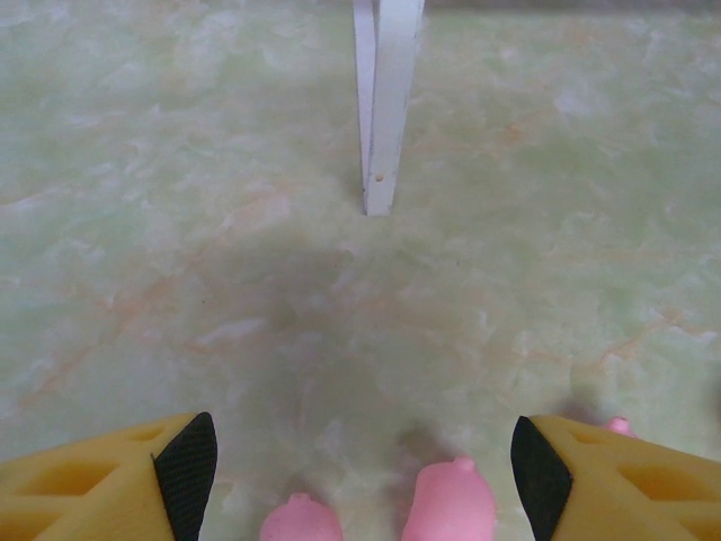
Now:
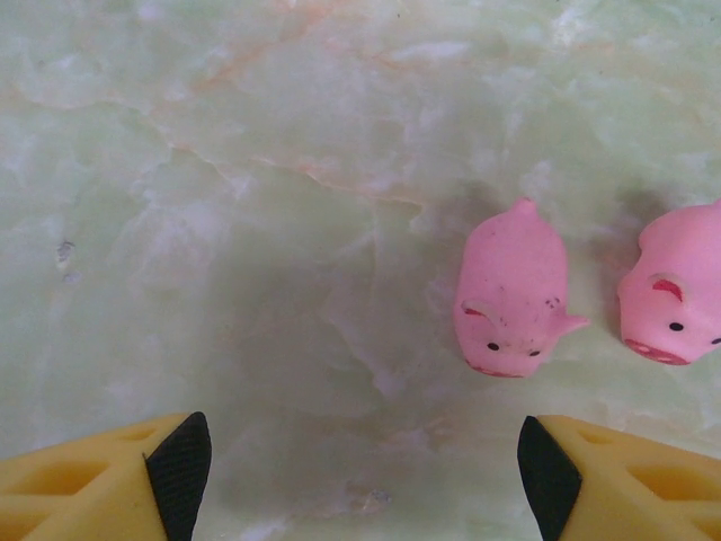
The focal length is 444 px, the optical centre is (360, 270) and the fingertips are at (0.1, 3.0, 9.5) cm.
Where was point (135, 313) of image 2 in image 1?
out of view
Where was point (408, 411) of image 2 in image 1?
out of view
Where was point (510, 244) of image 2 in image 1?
out of view
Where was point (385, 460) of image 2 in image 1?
out of view
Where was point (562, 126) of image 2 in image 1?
[348, 383]
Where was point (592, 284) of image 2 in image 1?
[385, 531]
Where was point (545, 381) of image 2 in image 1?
out of view
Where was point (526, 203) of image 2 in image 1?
[302, 495]
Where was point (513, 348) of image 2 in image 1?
out of view
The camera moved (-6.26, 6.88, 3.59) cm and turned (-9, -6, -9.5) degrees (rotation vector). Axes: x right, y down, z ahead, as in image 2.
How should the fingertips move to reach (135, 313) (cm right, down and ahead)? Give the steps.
Match in image 1: out of view, so can't triangulate
Depth by eye ≈ 14.2 cm
Right of the camera = (x - centre x) · depth / focal length = (135 - 360) · 14.2 / 444 = -7.2 cm
Down from the camera = (y - centre y) · depth / focal length = (313 - 270) · 14.2 / 444 = 1.4 cm
From the fingertips = (right, down, depth) - fingertips = (-7.2, 1.4, 14.2) - (0.1, 3.0, 9.5) = (-7.3, -1.6, 4.7) cm
Would the fingertips close on that exact spot? no
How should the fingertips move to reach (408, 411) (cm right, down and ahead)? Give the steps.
Match in image 1: out of view, so can't triangulate
Depth by eye ≈ 13.5 cm
Right of the camera = (x - centre x) · depth / focal length = (408 - 360) · 13.5 / 444 = 1.5 cm
Down from the camera = (y - centre y) · depth / focal length = (411 - 270) · 13.5 / 444 = 4.3 cm
From the fingertips = (right, down, depth) - fingertips = (1.5, 4.3, 13.5) - (0.1, 3.0, 9.5) = (1.4, 1.3, 4.0) cm
Would the fingertips close on that exact spot? no
